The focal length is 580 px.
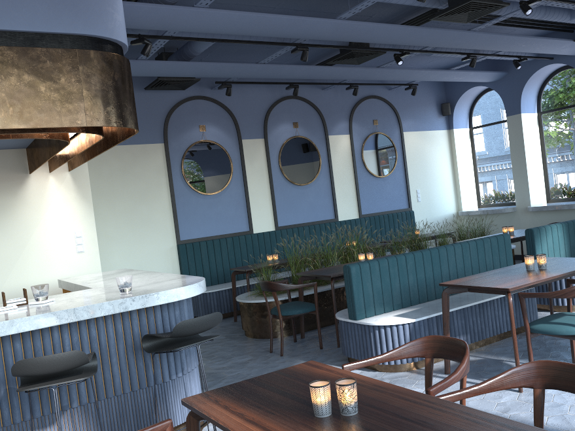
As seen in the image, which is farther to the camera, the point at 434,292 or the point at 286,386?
the point at 434,292

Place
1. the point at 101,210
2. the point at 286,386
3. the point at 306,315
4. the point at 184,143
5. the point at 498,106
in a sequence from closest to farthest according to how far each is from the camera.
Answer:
the point at 286,386 < the point at 306,315 < the point at 101,210 < the point at 184,143 < the point at 498,106

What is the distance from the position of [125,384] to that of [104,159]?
514 centimetres

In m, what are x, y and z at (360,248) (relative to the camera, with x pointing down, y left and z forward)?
(0.46, -1.02, 8.13)

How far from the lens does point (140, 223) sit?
8.48 meters

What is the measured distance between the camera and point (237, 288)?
8.60 m

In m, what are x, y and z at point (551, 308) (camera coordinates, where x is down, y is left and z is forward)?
(0.88, -2.51, 5.45)

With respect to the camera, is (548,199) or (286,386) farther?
(548,199)

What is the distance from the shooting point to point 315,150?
10.1 m

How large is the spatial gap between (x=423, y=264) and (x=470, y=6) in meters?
2.84

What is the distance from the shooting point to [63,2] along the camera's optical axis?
3.74 meters

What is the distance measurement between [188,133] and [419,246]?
3904 mm

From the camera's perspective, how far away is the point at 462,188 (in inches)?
466

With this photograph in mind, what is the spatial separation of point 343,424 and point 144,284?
2.48 meters

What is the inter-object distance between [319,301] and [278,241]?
265cm

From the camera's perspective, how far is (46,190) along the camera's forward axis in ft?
20.9

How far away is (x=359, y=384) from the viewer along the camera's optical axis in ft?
7.98

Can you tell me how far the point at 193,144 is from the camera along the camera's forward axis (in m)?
8.94

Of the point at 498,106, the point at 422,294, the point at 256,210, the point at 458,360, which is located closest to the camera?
the point at 458,360

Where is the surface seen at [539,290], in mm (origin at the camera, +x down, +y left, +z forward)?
(845, -2854, 6499)

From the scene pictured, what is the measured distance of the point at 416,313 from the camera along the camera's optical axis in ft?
16.8

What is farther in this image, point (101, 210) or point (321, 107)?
point (321, 107)

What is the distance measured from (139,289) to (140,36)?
127 inches
